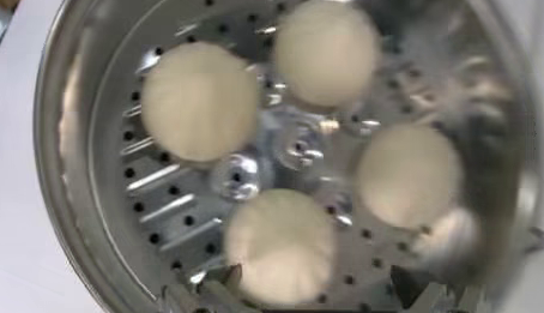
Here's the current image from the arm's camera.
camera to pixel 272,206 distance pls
23.9 cm
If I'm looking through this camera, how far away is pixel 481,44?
26.5 cm
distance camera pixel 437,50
29.6 cm
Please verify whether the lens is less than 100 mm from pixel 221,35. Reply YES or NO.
NO
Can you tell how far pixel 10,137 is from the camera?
39.9 cm
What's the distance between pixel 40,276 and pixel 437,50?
40.3 cm
